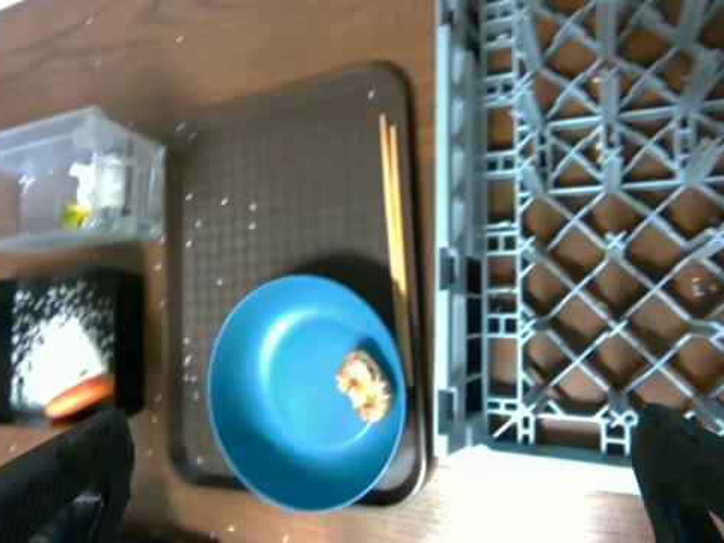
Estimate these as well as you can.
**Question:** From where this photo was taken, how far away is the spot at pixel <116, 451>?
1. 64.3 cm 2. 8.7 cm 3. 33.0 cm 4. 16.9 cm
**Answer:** 2. 8.7 cm

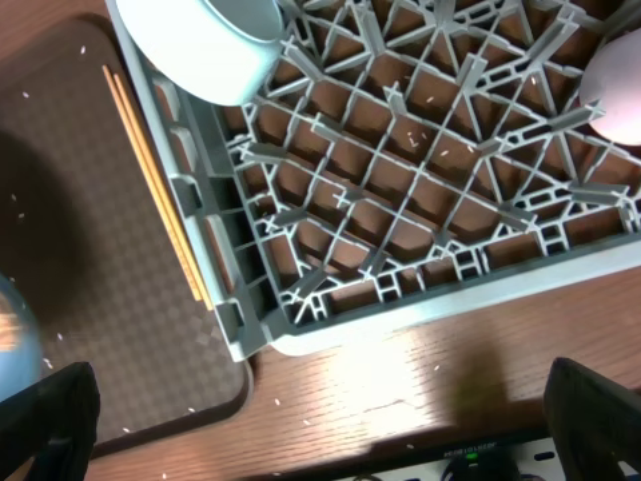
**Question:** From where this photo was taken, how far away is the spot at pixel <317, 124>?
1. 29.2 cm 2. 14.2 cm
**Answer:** 1. 29.2 cm

